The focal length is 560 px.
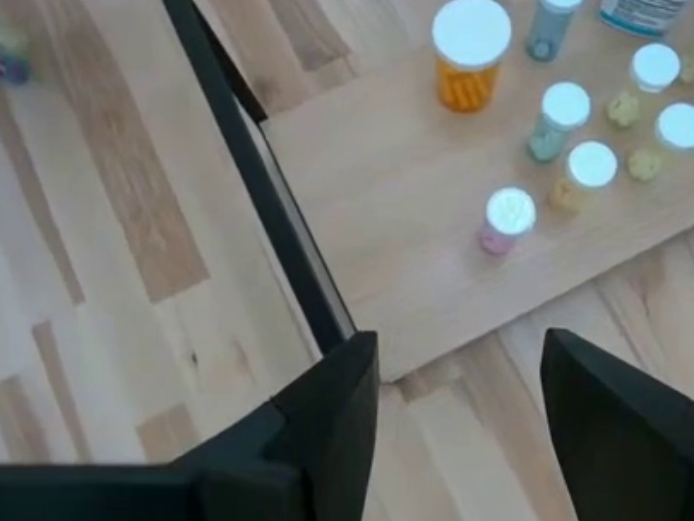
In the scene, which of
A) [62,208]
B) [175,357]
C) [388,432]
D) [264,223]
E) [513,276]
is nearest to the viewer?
[264,223]

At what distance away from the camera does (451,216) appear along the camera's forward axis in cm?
35.9

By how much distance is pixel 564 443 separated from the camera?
3.54 inches

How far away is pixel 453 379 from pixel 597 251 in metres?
0.130

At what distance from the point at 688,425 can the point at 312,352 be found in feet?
1.131

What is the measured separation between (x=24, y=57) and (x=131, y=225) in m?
0.176

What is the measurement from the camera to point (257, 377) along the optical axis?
400mm

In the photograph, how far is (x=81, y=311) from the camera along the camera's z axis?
42.8 cm

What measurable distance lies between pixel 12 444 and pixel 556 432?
43.1 centimetres

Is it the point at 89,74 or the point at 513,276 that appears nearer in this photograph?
the point at 513,276

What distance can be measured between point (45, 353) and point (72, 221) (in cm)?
9.9

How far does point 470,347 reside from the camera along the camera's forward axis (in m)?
0.382

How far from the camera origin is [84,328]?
1.395 ft

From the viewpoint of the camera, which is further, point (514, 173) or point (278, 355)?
point (278, 355)

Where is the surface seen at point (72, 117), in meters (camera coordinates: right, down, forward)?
(-0.215, -0.113, 0.463)

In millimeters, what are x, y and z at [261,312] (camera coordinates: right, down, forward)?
(-60, 38, 409)

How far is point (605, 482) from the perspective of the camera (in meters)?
0.075

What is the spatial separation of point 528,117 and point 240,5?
25.7 cm

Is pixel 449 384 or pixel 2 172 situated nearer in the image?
pixel 449 384

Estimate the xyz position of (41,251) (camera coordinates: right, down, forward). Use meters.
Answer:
(-0.228, -0.007, 0.442)

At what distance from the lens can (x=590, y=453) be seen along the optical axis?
8.0 cm

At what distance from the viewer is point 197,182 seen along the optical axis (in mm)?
437

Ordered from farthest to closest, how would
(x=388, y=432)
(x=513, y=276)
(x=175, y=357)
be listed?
(x=175, y=357)
(x=388, y=432)
(x=513, y=276)
